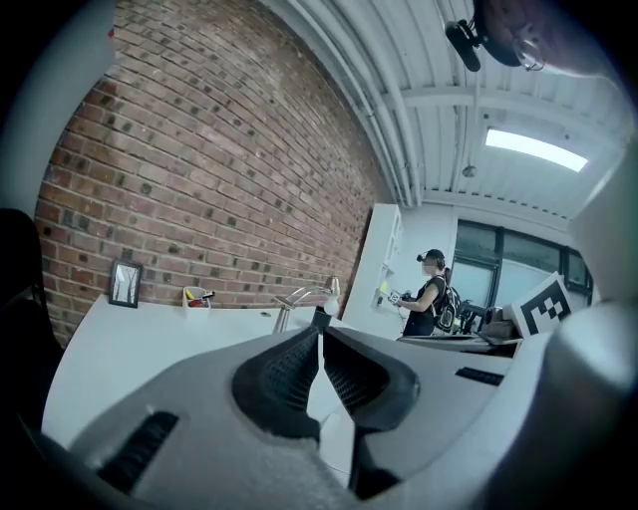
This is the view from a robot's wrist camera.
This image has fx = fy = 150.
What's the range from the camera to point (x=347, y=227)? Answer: From where the picture was taken, point (x=347, y=227) is about 137.3 cm away.
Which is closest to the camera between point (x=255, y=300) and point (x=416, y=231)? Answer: Of point (x=255, y=300) and point (x=416, y=231), nearest the camera position is point (x=255, y=300).
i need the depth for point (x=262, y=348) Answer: The depth of point (x=262, y=348) is 7.2 cm.
